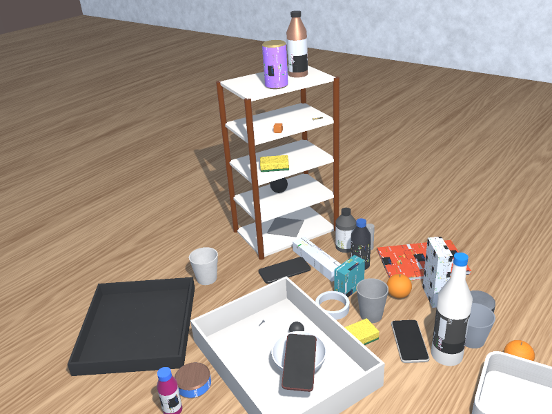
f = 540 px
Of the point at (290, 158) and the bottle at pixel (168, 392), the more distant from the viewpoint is the point at (290, 158).
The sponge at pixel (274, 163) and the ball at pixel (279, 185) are fourteen centimetres apart.
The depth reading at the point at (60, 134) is two hundred seventy-three centimetres.
